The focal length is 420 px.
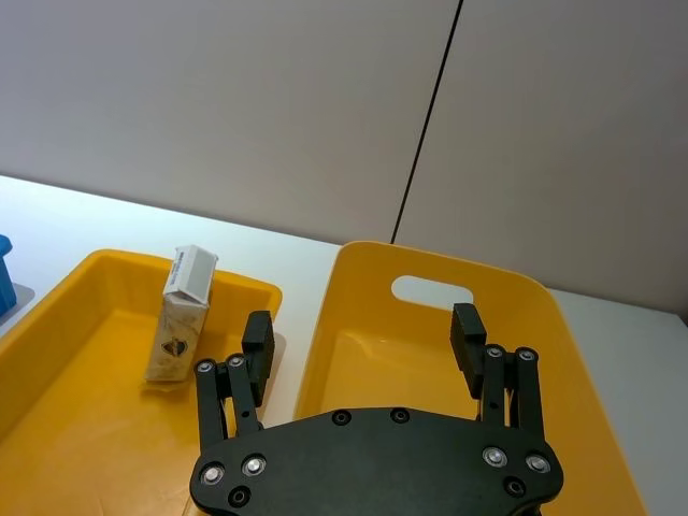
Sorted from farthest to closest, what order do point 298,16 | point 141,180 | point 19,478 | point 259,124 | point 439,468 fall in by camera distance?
point 141,180, point 259,124, point 298,16, point 19,478, point 439,468

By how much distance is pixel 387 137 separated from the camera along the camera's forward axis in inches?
19.49

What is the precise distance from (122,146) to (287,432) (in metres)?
0.528

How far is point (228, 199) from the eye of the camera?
0.566 m

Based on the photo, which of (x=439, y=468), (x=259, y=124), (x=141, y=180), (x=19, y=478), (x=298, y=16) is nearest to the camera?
(x=439, y=468)

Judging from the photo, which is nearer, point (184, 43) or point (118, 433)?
point (118, 433)

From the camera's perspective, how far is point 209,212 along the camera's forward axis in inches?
22.88

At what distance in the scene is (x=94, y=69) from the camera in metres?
0.471

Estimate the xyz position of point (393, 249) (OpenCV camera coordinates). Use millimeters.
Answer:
(45, -7, 395)

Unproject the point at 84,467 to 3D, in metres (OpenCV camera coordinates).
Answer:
(-0.190, 0.153, 0.305)

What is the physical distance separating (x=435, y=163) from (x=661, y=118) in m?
0.235

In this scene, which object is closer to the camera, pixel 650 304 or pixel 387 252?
pixel 387 252

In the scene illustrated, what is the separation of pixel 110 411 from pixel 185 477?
8.6cm

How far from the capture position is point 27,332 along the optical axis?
307 millimetres

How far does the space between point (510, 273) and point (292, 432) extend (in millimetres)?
333

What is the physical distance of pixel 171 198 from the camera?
571 mm

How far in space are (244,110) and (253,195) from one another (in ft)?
0.373

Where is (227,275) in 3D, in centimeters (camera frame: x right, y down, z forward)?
(-11.0, 1.8, 39.3)

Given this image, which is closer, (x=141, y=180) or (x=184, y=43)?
(x=184, y=43)

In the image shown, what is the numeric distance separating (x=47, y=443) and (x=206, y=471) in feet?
0.951

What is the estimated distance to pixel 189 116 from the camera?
497 mm

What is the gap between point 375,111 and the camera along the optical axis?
47.7 cm

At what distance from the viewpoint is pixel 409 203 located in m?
0.549
